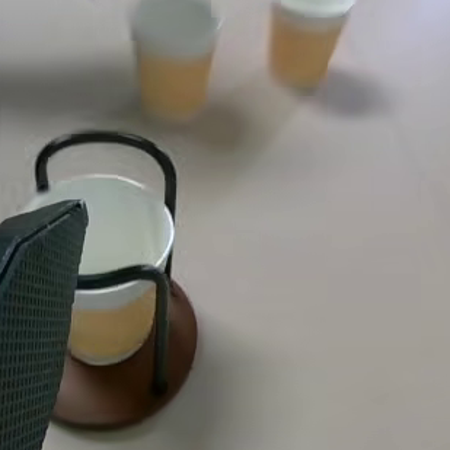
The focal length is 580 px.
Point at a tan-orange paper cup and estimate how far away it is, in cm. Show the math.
Position in the image: (310, 8)
Edges: (271, 13), (337, 40)
Span in pixels = sqrt((337 - 271)**2 + (40 - 13)**2) = 71 px
Actual span ~ 6.0 cm
Distance = focal length * actual span / span in pixels = 580 * 6.0 / 71 = 49.0 cm
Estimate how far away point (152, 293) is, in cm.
25.1
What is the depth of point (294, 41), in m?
0.485
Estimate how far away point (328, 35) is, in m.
0.477
